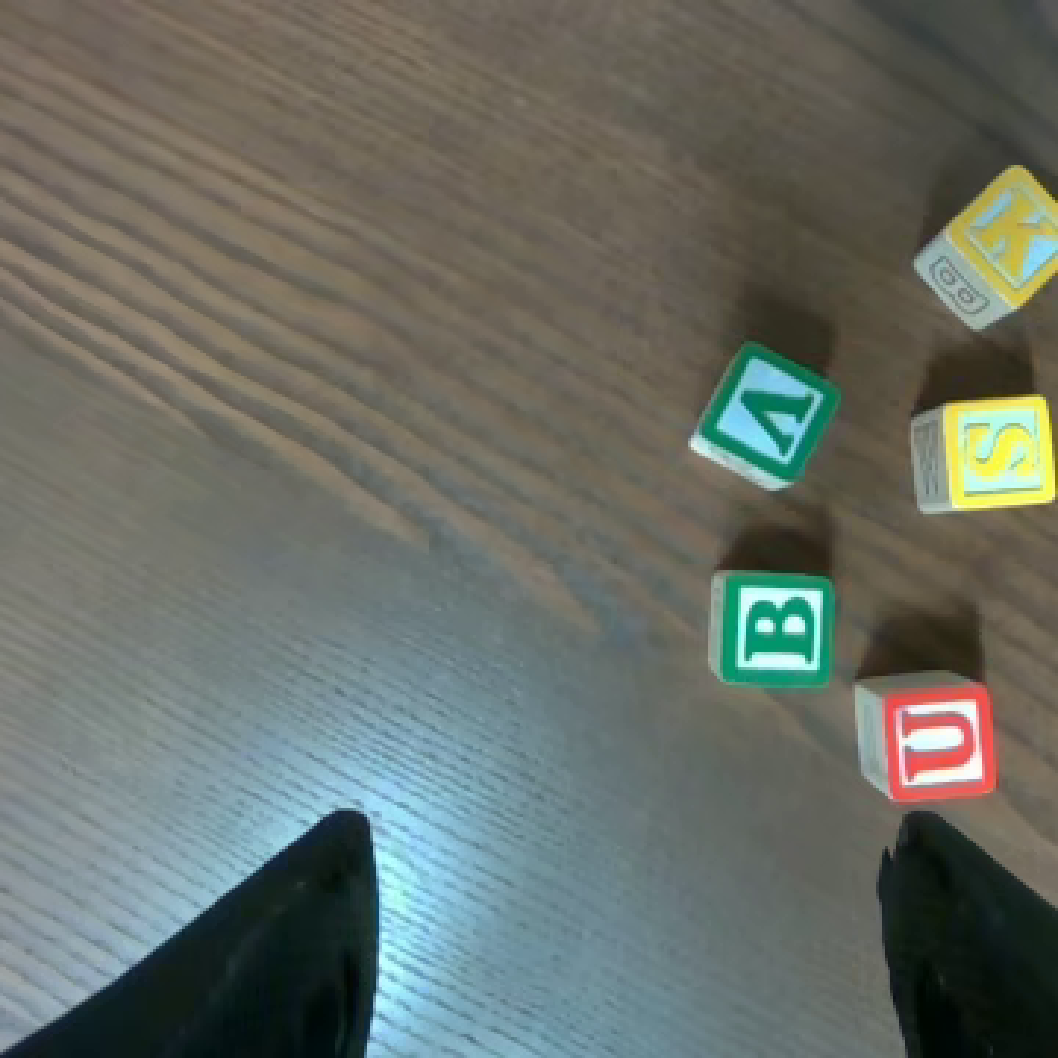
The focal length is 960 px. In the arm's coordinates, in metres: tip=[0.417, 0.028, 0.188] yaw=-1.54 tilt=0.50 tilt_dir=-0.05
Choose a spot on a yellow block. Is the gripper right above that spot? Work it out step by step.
Yellow block: pixel (1018, 236)
Going straight down, the gripper lands at: (590, 670)
Error right in the picture ≈ 0.117 m
Error up in the picture ≈ 0.123 m
Picture right, in the arm's axes = (cos(yaw), sin(yaw)) = (cos(-1.54), sin(-1.54)) = (0.031, -1.000)
Picture up, in the arm's axes = (-sin(yaw), cos(yaw)) = (1.000, 0.031)
Move = error right · picture right + error up · picture up = 0.117 · (0.031, -1.000) + 0.123 · (1.000, 0.031) = (0.127, -0.113) m
Goal = tip + move = (0.417, 0.028) + (0.127, -0.113) = (0.544, -0.085) m
Length of the move = √(0.127² + (-0.113)²) = 0.170 m
Lined up (within 0.02 m)? 0.170 ≥ 0.02, so no
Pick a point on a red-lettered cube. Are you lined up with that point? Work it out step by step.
Red-lettered cube: pixel (927, 724)
Going straight down, the gripper lands at: (590, 670)
Error right in the picture ≈ 0.092 m
Error up in the picture ≈ -0.011 m
Picture right, in the arm's axes = (cos(yaw), sin(yaw)) = (cos(-1.54), sin(-1.54)) = (0.031, -1.000)
Picture up, in the arm's axes = (-sin(yaw), cos(yaw)) = (1.000, 0.031)
Move = error right · picture right + error up · picture up = 0.092 · (0.031, -1.000) + (-0.011) · (1.000, 0.031) = (-0.008, -0.092) m
Goal = tip + move = (0.417, 0.028) + (-0.008, -0.092) = (0.409, -0.064) m
Length of the move = √((-0.008)² + (-0.092)²) = 0.092 m
Lined up (within 0.02 m)? 0.092 ≥ 0.02, so no
